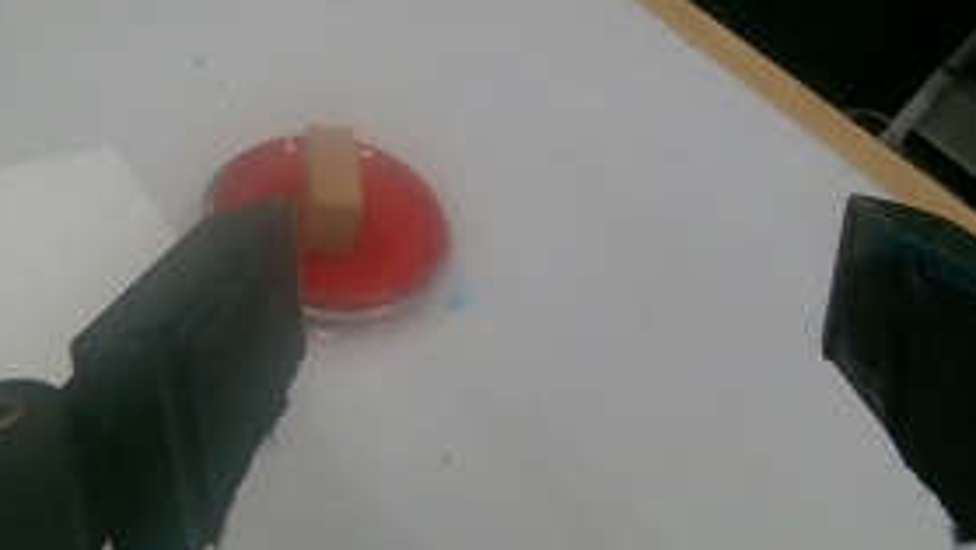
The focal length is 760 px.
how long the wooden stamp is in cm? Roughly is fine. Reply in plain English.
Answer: The maximum extent of the wooden stamp is roughly 4 cm.
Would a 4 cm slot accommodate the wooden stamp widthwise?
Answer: yes
